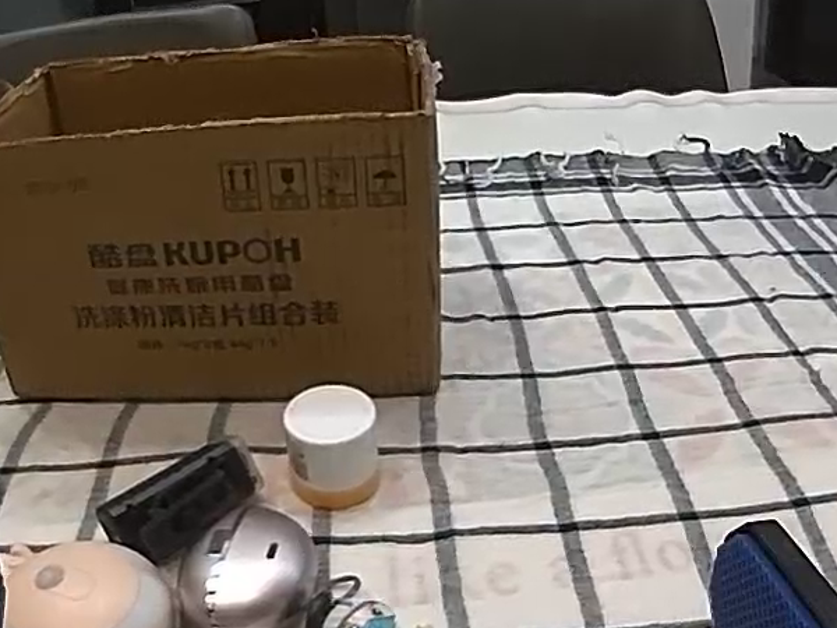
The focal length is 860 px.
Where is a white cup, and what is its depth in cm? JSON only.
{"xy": [328, 422], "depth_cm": 35.9}
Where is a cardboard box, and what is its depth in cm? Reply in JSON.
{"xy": [228, 221], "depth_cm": 38.4}
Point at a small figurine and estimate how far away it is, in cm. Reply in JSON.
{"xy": [343, 624], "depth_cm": 28.1}
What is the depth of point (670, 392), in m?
0.418
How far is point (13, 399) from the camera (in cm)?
45.1
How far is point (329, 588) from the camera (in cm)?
32.4
